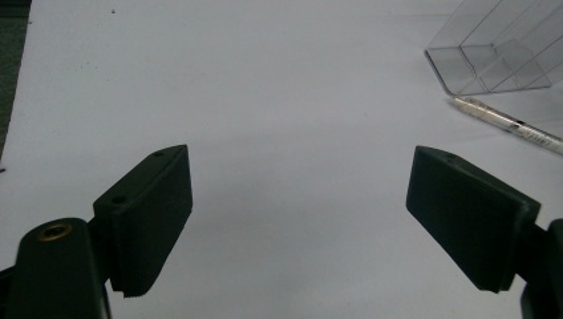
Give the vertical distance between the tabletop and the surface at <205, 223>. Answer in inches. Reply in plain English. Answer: It's 0.0 in up.
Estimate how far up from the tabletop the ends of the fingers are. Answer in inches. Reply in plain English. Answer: The drop is 3.4 in.
